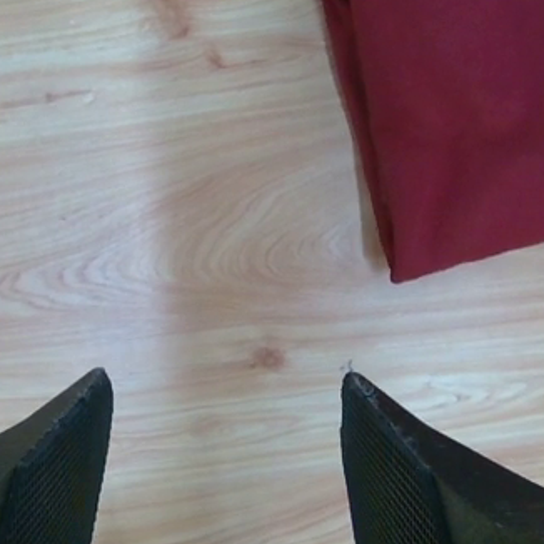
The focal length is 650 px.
How deep is the red cloth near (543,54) relative to the fingertips, in the gripper's pointing direction?
197 millimeters

To center the gripper on the red cloth, go left or right?
right

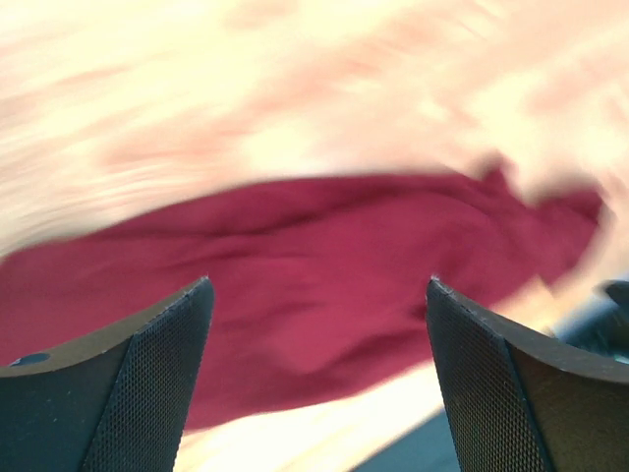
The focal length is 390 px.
How deep is the cloth near (319,265) relative to the fingertips, in the gripper's pointing direction?
112 millimeters

